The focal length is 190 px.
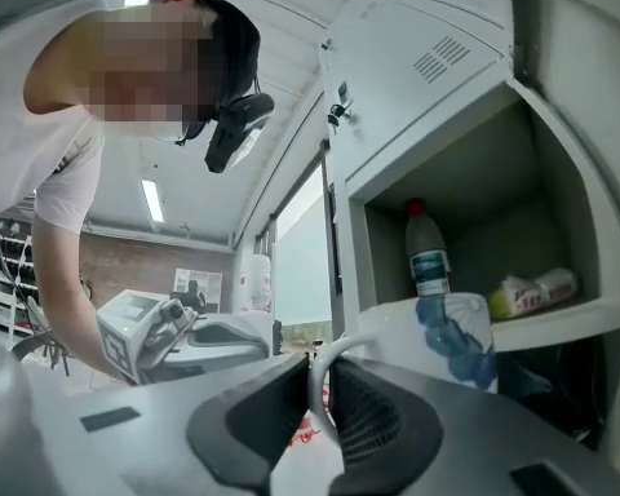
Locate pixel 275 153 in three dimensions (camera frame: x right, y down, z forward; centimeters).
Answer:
(-42.2, -114.8, 223.7)

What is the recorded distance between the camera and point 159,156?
88.68 inches

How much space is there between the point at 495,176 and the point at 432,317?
332mm

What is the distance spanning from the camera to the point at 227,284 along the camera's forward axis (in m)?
4.124

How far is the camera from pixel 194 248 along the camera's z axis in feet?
13.389

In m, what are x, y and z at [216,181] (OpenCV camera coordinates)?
(-1.463, -1.038, 2.843)

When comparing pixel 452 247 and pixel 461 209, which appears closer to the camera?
pixel 461 209

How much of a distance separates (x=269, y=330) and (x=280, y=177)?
1903mm

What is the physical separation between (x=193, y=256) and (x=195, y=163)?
90.12 inches

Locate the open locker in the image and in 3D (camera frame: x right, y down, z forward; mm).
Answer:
(426, 88), at (133, -189, 170)

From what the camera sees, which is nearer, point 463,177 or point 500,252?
point 463,177

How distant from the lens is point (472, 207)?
1.074 feet

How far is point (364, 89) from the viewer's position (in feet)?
0.922

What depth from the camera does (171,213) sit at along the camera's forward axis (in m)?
3.483

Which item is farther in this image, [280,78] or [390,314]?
[280,78]

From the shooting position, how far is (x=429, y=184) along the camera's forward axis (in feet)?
0.908

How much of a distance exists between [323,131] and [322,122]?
110 mm

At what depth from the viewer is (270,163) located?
238.9 centimetres
